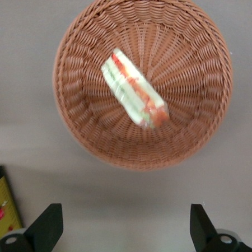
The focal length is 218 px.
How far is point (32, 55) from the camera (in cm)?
39.0
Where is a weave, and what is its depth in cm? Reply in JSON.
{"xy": [199, 67], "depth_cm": 38.3}
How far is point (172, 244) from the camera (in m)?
0.554
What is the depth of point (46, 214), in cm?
12.9
